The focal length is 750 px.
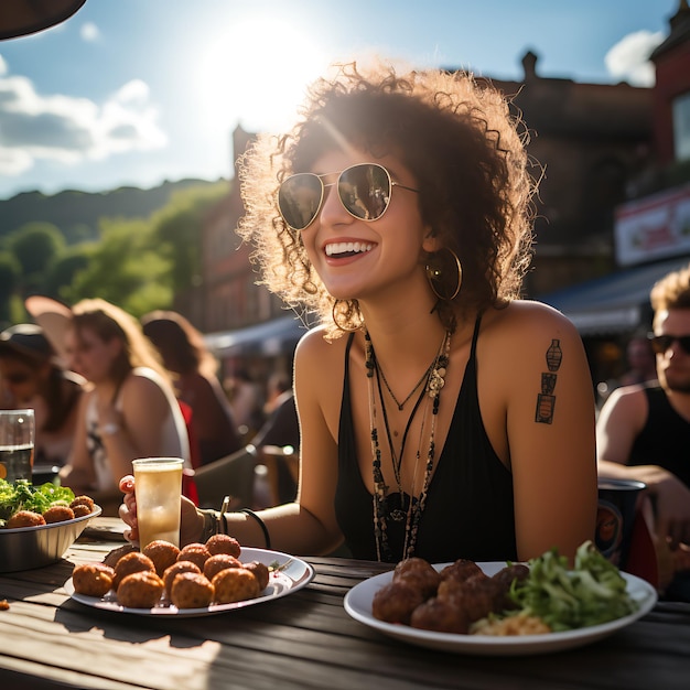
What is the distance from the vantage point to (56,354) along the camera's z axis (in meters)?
5.68

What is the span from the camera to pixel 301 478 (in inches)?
102

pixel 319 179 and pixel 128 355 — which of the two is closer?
pixel 319 179

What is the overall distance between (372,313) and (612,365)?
1782 cm

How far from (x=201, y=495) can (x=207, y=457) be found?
1582 millimetres

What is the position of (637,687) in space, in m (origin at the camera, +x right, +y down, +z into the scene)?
(0.42, 0.49, 1.09)

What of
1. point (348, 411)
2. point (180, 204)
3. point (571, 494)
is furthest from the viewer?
point (180, 204)

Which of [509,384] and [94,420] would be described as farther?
[94,420]

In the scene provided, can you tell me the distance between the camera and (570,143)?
2617cm

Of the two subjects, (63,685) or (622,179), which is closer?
(63,685)

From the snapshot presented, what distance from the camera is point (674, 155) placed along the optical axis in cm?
1897

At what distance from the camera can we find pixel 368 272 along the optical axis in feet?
6.98

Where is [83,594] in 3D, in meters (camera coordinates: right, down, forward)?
(-0.55, 0.53, 1.59)

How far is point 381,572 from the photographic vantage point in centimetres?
181

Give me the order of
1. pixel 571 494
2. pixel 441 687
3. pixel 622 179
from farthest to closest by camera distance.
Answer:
pixel 622 179 → pixel 571 494 → pixel 441 687

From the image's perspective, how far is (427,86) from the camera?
2.42m

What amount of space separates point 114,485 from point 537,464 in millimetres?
2702

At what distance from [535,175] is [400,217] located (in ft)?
3.20

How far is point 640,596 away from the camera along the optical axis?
4.24 feet

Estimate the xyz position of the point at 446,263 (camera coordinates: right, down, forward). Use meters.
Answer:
(0.32, -0.25, 2.36)

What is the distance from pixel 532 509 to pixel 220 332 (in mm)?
43677

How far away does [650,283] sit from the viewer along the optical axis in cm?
1429

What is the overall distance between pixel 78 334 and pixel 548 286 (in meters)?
20.7
